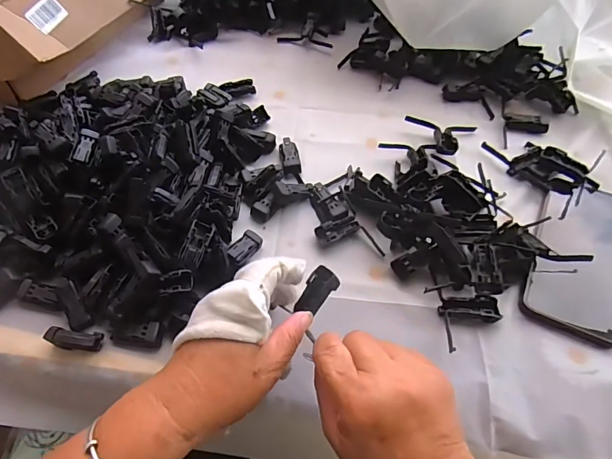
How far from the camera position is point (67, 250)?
0.37 metres

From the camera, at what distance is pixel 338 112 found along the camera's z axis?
0.52 metres

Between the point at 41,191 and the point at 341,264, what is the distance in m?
0.31

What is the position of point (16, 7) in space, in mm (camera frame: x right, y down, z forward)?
(-345, -265, 443)

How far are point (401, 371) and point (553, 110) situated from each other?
43.0 centimetres

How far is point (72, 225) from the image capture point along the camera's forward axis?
1.205ft

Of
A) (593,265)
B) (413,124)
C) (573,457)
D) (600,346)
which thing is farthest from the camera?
(413,124)

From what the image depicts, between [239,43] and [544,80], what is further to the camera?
[239,43]

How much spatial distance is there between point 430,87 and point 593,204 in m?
0.23

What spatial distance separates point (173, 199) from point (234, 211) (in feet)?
0.21

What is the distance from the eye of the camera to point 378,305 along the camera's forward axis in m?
0.39

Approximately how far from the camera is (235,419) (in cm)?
25.6

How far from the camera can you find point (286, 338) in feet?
0.94

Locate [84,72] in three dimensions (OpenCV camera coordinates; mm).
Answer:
(-314, -223, 538)

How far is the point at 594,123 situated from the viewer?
0.51 m

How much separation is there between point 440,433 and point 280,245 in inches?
8.61

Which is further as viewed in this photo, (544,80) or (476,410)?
(544,80)

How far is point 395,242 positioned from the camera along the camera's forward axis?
419mm

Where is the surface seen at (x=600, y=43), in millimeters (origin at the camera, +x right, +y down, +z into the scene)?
(354, -227, 545)

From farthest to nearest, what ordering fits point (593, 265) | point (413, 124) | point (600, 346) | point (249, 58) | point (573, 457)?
point (249, 58) → point (413, 124) → point (593, 265) → point (600, 346) → point (573, 457)

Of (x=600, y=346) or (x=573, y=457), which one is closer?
(x=573, y=457)

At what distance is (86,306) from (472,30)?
0.54 meters

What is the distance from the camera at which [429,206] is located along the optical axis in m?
0.40
